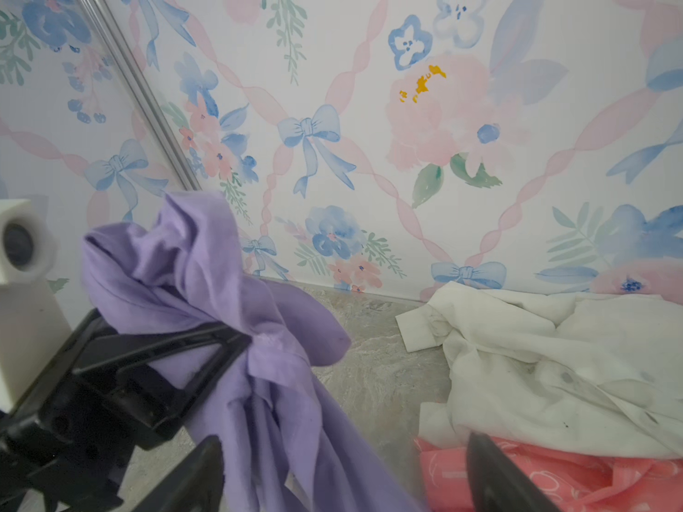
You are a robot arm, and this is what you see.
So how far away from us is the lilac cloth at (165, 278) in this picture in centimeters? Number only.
16

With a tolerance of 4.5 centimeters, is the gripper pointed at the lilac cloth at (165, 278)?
nope

